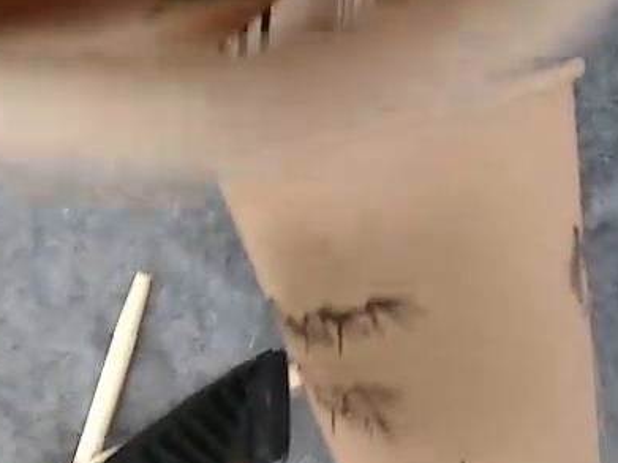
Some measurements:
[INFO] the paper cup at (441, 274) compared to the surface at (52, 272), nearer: paper cup at (441, 274)
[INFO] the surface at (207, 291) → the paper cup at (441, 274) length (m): 0.081
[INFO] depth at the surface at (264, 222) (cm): 12.9
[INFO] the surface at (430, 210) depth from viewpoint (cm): 11.6
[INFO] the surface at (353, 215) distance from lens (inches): 4.7
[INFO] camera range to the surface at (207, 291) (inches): 7.2
